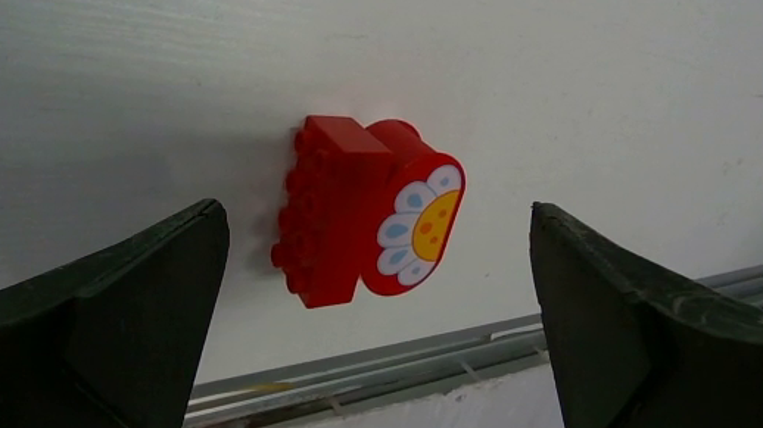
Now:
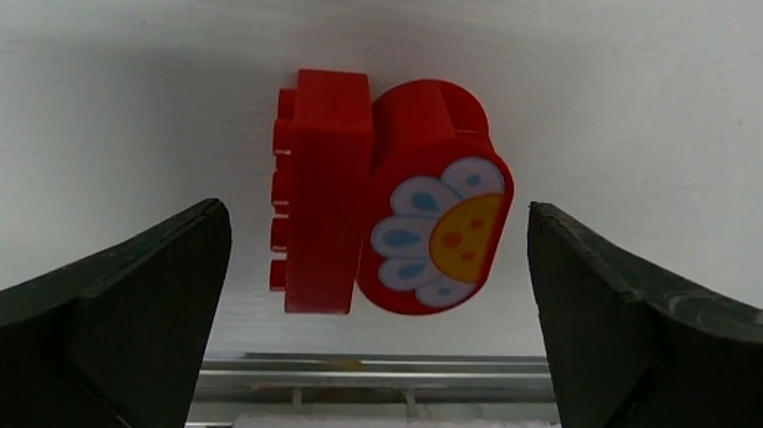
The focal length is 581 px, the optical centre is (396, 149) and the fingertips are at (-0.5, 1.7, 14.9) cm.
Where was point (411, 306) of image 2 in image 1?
[393, 287]
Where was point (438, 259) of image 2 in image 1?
[416, 245]
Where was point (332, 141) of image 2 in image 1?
[367, 160]
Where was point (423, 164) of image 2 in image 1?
[418, 172]
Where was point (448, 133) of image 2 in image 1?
[430, 149]
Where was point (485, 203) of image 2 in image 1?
[449, 198]
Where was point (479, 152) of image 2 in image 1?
[449, 160]
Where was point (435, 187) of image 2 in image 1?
[422, 189]
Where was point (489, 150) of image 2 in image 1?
[453, 158]
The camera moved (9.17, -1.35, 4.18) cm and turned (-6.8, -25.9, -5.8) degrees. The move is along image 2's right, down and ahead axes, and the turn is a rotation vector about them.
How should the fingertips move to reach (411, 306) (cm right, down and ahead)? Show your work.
Match in image 1: (393, 287)
Lens distortion: small
With the camera's turn undone = (393, 287) rotated by (6.8, 25.9, 5.8) degrees = (659, 238)
Shift in x = 659 - 411 = 248 px
Pixels from centre = 659 - 396 = 263 px
Depth = (focal length * move right - pixels from centre * move ahead) / shift = (581 * 9.17 - 263 * 4.18) / 248 = (5327.77 - 1099.34) / 248 = 4228.43 / 248 = 17.1 cm
Right of the camera = (x - centre x) * depth / focal length = (411 - 396) * 17.1 / 581 = 0.4 cm
Down from the camera = (y - centre y) * depth / focal length = (306 - 149) * 17.1 / 581 = 4.6 cm
From the fingertips = (right, down, depth) - fingertips = (0.4, 4.6, 17.1) - (-0.5, 1.7, 14.9) = (0.9, 2.9, 2.2) cm
Would closing now pinch that exact spot? no
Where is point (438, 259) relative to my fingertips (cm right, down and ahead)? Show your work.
Match in image 1: (416, 245)
Lens distortion: small
With the camera's turn undone = (416, 245) rotated by (6.8, 25.9, 5.8) degrees = (693, 198)
Shift in x = 693 - 438 = 255 px
Pixels from centre = 693 - 396 = 297 px
Depth = (focal length * move right - pixels from centre * move ahead) / shift = (581 * 9.17 - 297 * 4.18) / 255 = (5327.77 - 1241.46) / 255 = 4086.31 / 255 = 16.0 cm
Right of the camera = (x - centre x) * depth / focal length = (438 - 396) * 16.0 / 581 = 1.2 cm
Down from the camera = (y - centre y) * depth / focal length = (259 - 149) * 16.0 / 581 = 3.0 cm
From the fingertips = (right, down, depth) - fingertips = (1.2, 3.0, 16.0) - (-0.5, 1.7, 14.9) = (1.7, 1.3, 1.1) cm
Would closing now pinch that exact spot? maybe
